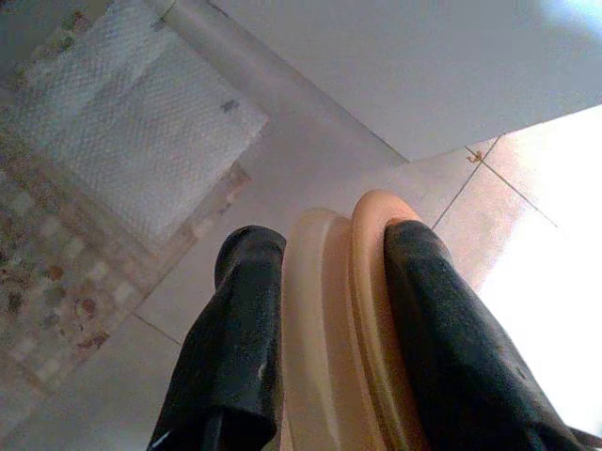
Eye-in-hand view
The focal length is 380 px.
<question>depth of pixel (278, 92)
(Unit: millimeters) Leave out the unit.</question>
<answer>637</answer>
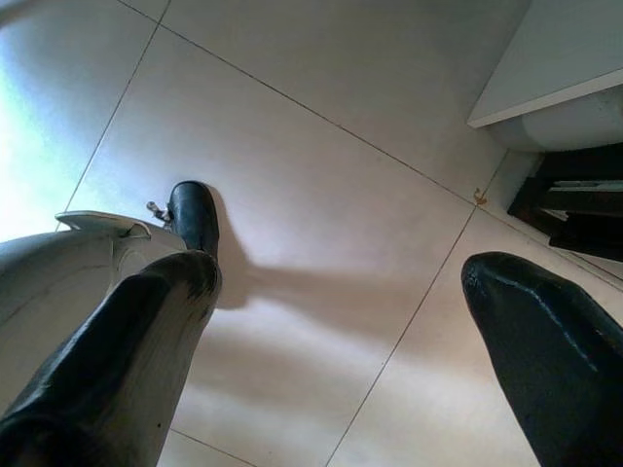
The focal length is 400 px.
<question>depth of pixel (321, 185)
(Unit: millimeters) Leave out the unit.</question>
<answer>626</answer>
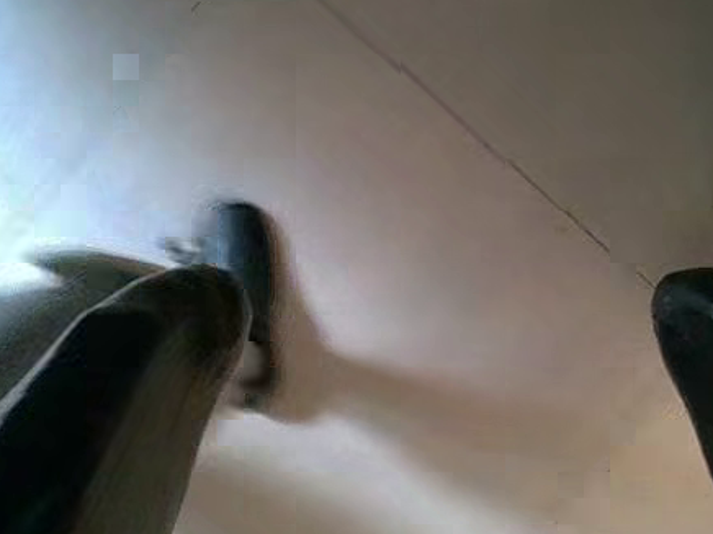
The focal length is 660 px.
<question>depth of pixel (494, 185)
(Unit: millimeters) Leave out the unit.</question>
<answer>608</answer>
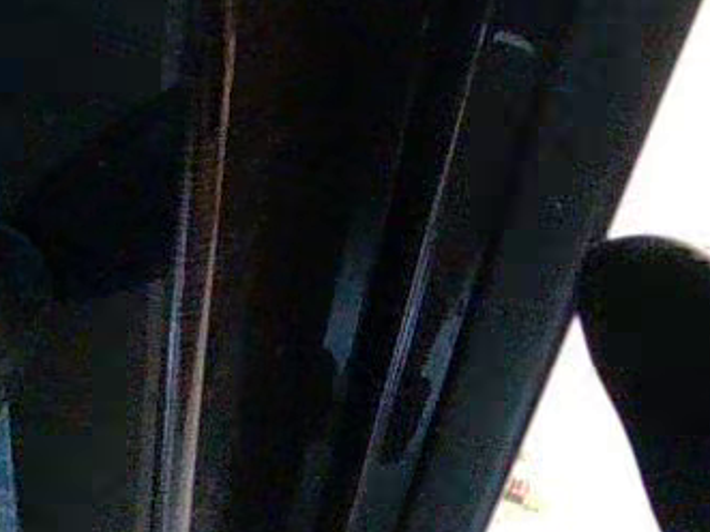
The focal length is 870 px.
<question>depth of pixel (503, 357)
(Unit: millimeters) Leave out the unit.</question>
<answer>131</answer>
